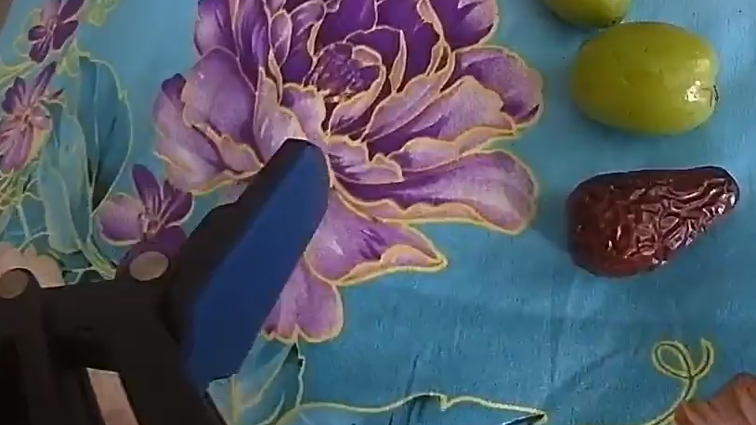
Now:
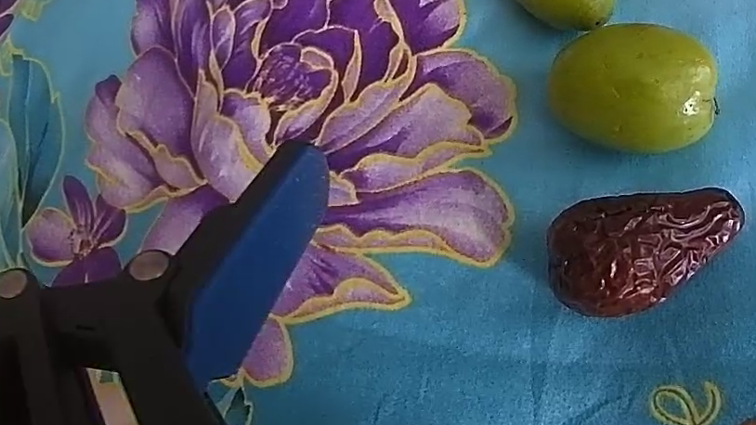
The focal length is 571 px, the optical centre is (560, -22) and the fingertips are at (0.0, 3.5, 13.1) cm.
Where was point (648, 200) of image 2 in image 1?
[653, 175]
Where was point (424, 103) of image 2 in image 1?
[462, 93]
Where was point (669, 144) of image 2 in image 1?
[673, 127]
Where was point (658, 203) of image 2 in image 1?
[662, 178]
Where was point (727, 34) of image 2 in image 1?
[732, 31]
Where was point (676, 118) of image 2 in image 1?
[679, 103]
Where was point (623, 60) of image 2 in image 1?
[632, 53]
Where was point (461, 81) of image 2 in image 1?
[494, 74]
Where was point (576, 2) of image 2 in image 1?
[594, 3]
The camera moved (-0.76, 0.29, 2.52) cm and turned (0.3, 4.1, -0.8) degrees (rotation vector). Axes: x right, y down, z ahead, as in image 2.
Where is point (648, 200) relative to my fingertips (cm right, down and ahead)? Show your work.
Match in image 1: (653, 175)
Lens distortion: small
With the camera's turn undone = (653, 175) rotated by (-0.3, -4.1, 0.8) degrees = (609, 178)
Parallax in x = 609 - 648 = -39 px
Pixels from centre = 609 - 560 = 49 px
Depth = (focal length × move right - pixels from centre × move ahead) / parallax = (571 × (-0.76) - 49 × 2.52) / (-39) = (-433.96 - 123.48) / (-39) = -557.44 / (-39) = 14.3 cm
Right of the camera ≈ 2.3 cm
Down from the camera ≈ 5.9 cm
Offset = (right, down, depth) - fingertips = (2.3, 5.9, 14.3) - (0.0, 3.5, 13.1) = (2.3, 2.4, 1.2) cm
Is that point where the fingertips would close? no
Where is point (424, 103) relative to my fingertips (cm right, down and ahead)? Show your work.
Match in image 1: (462, 93)
Lens distortion: small
With the camera's turn undone = (462, 93) rotated by (-0.3, -4.1, 0.8) degrees = (418, 96)
Parallax in y = 96 - 103 = -7 px, too small to triangulate
Depth ≈ 17.9 cm
Right of the camera ≈ -4.4 cm
Down from the camera ≈ 4.1 cm
Offset = (right, down, depth) - fingertips = (-4.4, 4.1, 17.9) - (0.0, 3.5, 13.1) = (-4.4, 0.6, 4.8) cm
Is that point where the fingertips would close? no
